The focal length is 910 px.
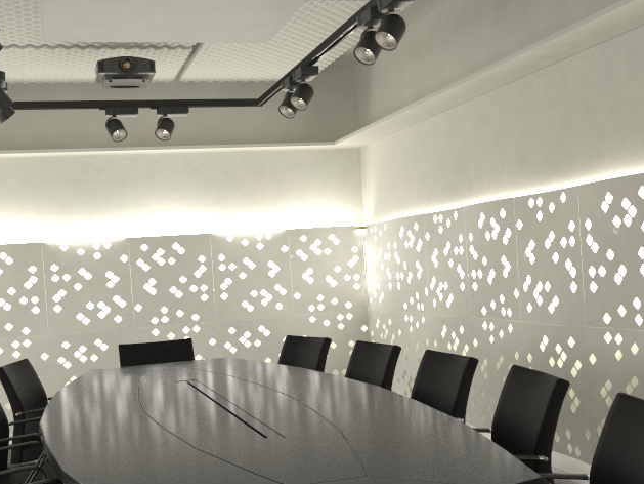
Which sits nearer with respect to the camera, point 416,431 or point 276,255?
point 416,431

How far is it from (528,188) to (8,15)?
281cm

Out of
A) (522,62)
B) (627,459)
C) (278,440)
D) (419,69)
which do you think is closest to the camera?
(627,459)

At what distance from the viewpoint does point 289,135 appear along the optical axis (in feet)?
23.2

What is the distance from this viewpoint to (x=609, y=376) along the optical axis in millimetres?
4031

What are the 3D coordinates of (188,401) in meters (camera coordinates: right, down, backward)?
(-0.49, 0.58, -3.30)

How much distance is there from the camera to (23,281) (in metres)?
6.30

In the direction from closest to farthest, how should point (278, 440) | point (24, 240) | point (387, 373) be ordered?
point (278, 440) → point (387, 373) → point (24, 240)

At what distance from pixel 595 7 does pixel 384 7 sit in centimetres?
133

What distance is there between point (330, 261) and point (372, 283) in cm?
36

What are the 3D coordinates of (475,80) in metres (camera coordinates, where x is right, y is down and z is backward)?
(0.79, -0.83, -4.76)

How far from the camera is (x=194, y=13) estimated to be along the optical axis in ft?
12.1

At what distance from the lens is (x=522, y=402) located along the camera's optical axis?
2802 mm

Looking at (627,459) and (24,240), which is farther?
(24,240)

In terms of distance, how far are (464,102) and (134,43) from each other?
1.97m

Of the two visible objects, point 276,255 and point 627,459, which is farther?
point 276,255

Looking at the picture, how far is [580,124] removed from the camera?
4.29 m

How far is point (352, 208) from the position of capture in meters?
7.18

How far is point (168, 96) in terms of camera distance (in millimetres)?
6803

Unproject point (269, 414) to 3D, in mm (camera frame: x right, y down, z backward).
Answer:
(-167, 551, -2875)

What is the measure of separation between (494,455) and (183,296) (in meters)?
4.77

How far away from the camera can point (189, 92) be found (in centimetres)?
685

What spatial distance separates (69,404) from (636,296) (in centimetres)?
236
